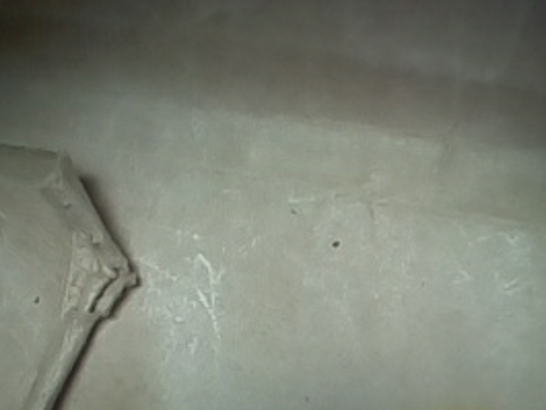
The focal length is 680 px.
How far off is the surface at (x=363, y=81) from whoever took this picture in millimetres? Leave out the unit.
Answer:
110
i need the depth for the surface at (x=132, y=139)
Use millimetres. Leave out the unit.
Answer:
119
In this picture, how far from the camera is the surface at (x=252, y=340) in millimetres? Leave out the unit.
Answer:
109
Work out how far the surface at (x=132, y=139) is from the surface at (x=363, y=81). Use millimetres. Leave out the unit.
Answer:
39
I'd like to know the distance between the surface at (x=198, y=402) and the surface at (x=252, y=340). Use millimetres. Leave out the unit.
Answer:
13
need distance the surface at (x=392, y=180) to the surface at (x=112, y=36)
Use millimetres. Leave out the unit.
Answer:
51
